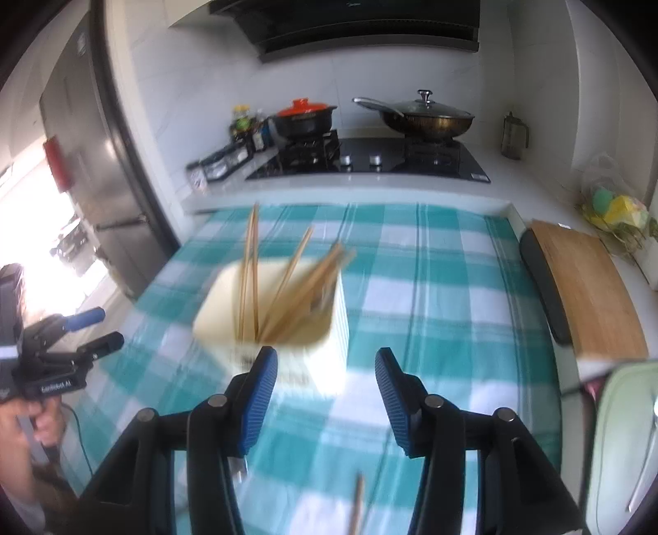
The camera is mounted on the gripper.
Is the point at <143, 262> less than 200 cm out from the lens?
yes
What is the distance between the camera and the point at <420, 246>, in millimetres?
475 mm
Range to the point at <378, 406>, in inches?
11.1 in
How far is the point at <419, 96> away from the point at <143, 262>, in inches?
59.1 in
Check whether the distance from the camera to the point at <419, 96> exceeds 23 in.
yes
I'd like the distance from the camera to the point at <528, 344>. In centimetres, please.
28.5 cm
